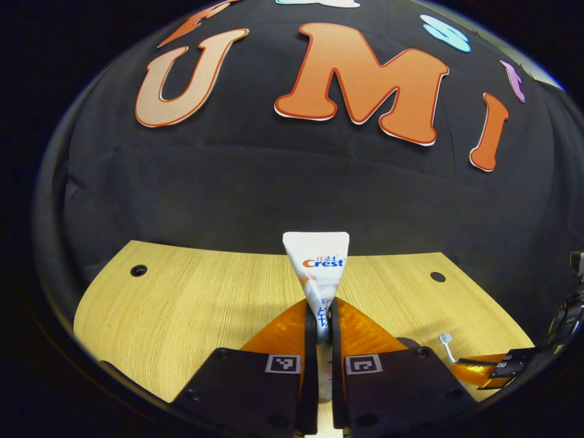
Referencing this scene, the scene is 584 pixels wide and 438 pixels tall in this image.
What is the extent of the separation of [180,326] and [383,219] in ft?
1.883

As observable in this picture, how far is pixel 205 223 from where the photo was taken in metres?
0.486

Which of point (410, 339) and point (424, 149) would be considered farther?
point (424, 149)

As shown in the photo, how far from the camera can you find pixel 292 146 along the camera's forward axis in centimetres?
38.5

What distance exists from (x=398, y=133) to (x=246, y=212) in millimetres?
414

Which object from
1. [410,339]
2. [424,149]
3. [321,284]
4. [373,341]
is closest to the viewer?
[373,341]

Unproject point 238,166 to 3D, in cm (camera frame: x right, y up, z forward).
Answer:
(-12.1, 13.1, 40.9)

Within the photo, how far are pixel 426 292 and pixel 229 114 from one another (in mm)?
698

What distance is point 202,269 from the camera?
1.554ft

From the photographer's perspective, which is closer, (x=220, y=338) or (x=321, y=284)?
(x=321, y=284)

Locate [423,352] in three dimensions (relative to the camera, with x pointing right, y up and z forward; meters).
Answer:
(0.057, -0.070, 0.053)

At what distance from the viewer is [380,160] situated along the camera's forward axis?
392mm

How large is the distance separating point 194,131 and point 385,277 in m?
0.643

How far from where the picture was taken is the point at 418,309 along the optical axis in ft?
1.158

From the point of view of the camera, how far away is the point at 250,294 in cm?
41.5

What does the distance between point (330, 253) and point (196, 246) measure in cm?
52.8

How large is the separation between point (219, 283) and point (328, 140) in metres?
0.448

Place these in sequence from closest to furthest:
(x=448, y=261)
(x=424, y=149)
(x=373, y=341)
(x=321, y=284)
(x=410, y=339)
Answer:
(x=373, y=341) → (x=321, y=284) → (x=410, y=339) → (x=424, y=149) → (x=448, y=261)

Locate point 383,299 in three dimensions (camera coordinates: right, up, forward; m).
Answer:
(0.216, -0.225, 0.398)

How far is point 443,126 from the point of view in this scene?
321 millimetres

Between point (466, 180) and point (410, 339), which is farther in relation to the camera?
point (466, 180)

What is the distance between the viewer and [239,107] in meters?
0.336

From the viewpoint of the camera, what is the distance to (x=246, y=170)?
0.415m
